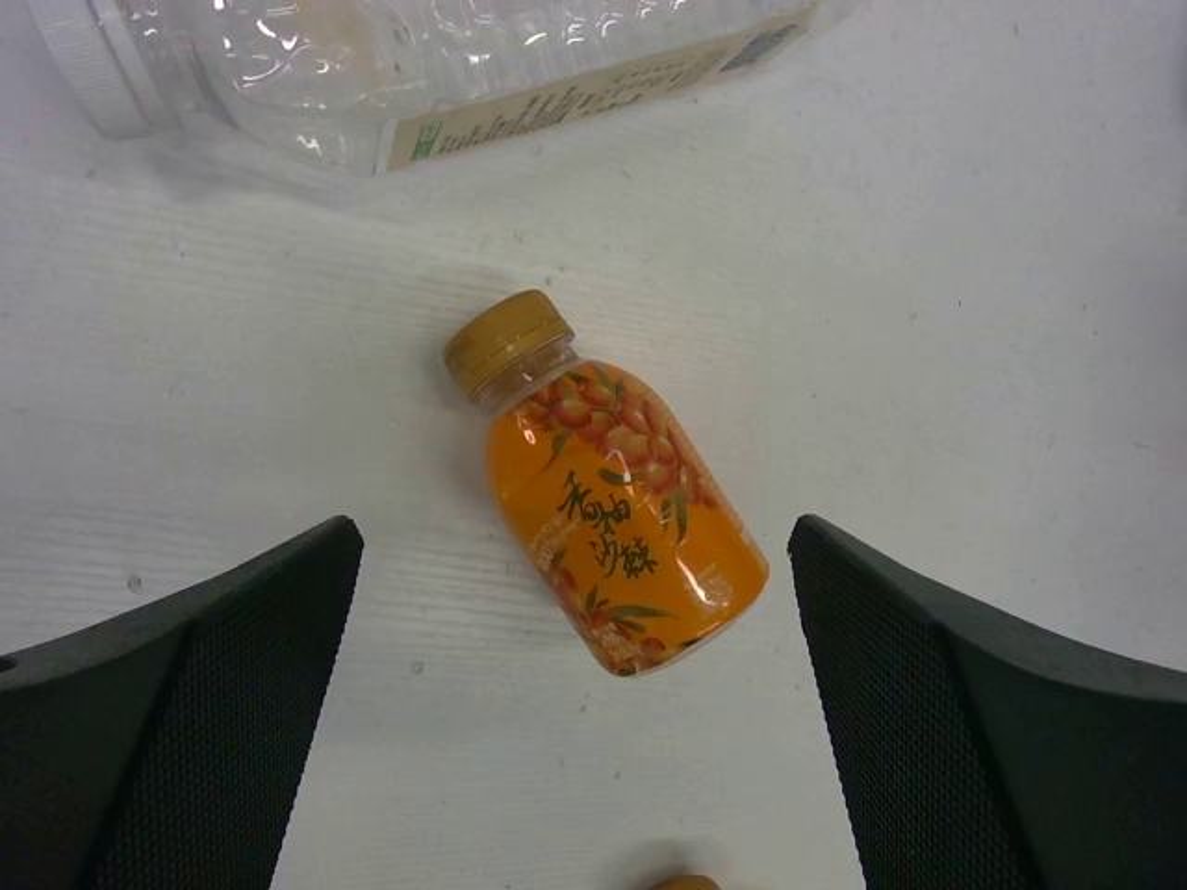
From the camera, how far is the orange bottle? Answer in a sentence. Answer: The camera depth at the orange bottle is 8.0 in.
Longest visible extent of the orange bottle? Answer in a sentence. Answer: Physically, the orange bottle is about 4.5 in in length.
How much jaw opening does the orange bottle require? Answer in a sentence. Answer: The real-world width of the orange bottle is close to 2.3 in.
